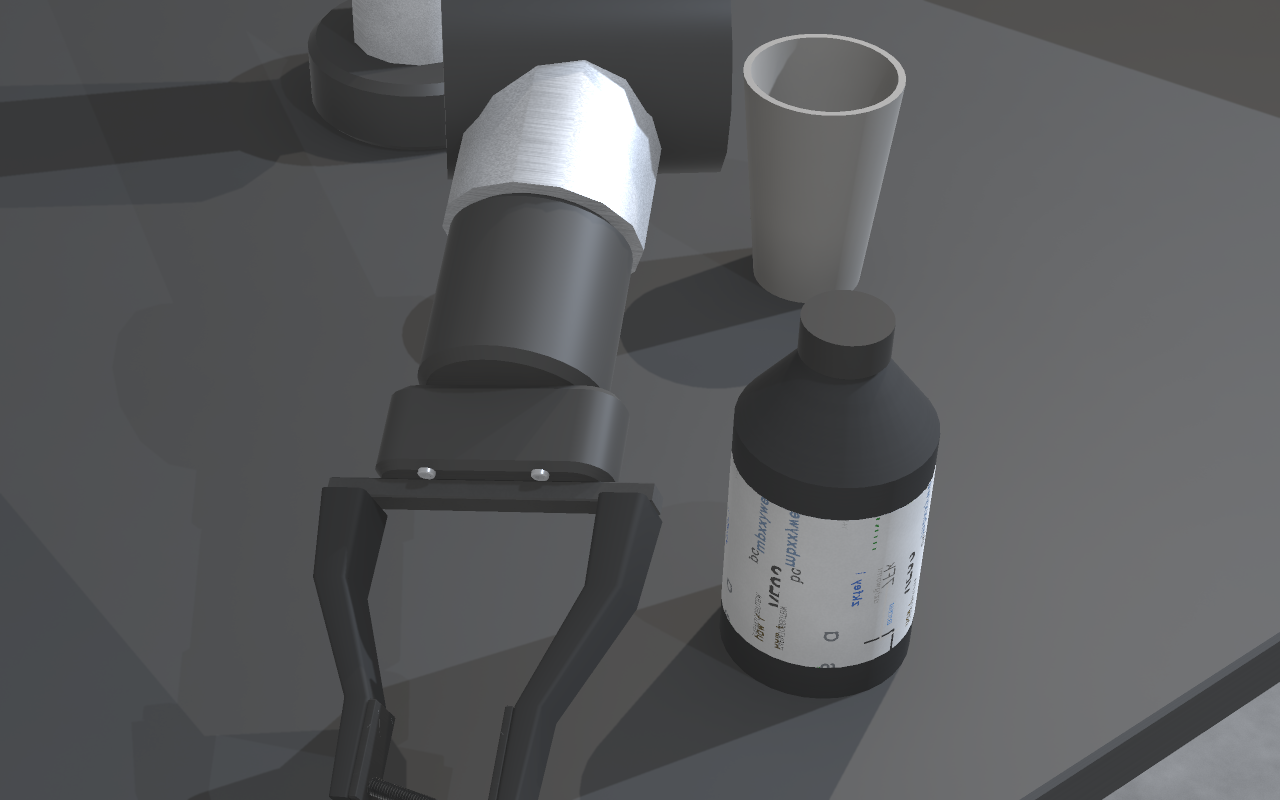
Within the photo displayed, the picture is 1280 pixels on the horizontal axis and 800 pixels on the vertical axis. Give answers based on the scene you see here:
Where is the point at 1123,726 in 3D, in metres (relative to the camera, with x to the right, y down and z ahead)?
(0.164, 0.111, 0.727)

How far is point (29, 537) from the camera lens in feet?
2.579

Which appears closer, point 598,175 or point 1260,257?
point 598,175

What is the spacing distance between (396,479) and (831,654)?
0.184 meters

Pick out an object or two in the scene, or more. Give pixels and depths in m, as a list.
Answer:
- bottle (828, 506): 0.679 m

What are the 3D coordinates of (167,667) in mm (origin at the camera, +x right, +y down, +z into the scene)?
(-162, 92, 737)

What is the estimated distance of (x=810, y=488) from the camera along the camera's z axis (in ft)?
2.219

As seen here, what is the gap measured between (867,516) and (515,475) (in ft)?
0.455

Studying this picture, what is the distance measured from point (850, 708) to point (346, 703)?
8.52 inches

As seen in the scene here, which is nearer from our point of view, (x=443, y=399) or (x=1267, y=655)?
(x=443, y=399)

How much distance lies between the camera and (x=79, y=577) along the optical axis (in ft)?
2.527

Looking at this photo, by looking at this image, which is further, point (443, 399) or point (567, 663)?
point (443, 399)

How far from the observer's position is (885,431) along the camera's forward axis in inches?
26.64

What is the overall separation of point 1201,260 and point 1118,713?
0.286m

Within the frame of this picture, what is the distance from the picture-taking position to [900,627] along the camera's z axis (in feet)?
2.393

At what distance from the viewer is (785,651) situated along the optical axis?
2.372 ft

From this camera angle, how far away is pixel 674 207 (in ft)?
3.179

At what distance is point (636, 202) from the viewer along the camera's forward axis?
2.071ft
